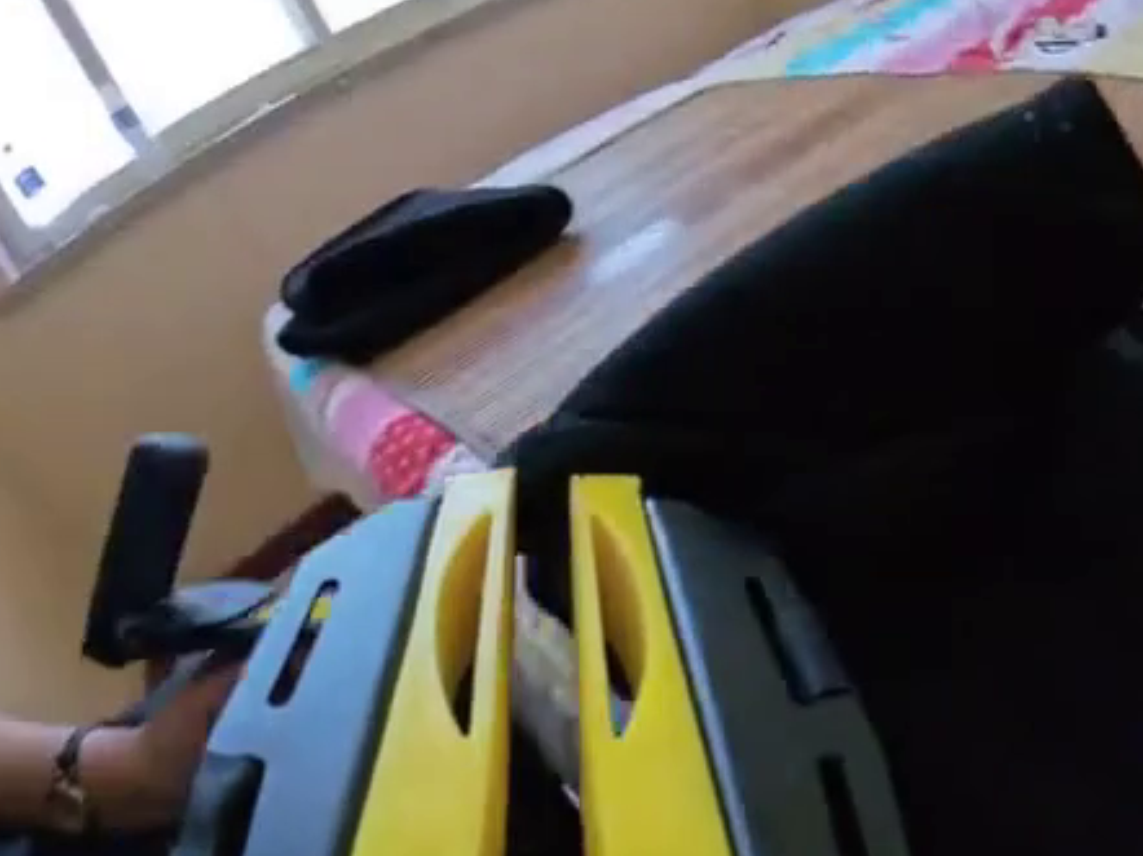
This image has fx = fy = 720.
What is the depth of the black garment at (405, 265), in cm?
85.6
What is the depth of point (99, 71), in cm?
128.8
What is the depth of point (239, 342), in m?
1.632
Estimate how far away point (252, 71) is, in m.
1.462
